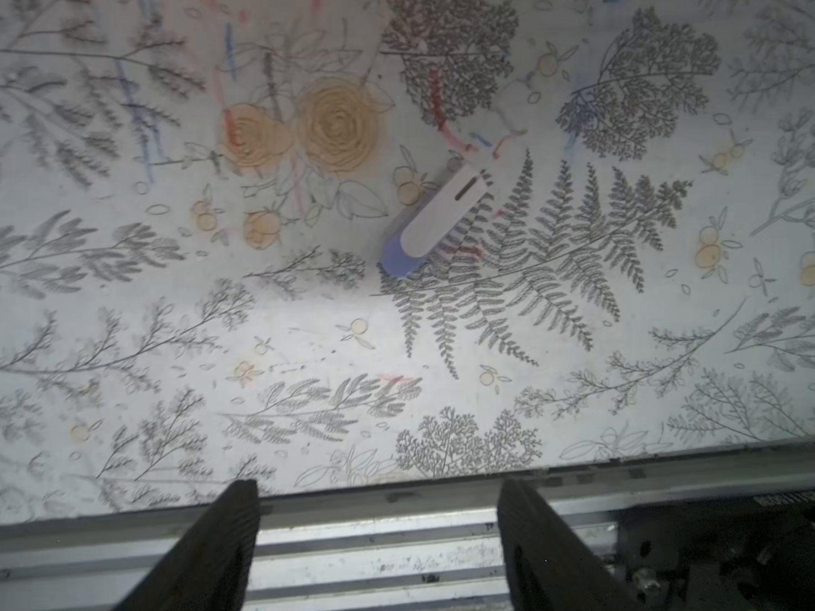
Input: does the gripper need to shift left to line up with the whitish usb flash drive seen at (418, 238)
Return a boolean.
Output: false
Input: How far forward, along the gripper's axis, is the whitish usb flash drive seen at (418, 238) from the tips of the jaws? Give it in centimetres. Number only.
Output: 10
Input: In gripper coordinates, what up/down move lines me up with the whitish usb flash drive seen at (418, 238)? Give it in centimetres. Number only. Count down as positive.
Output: -3
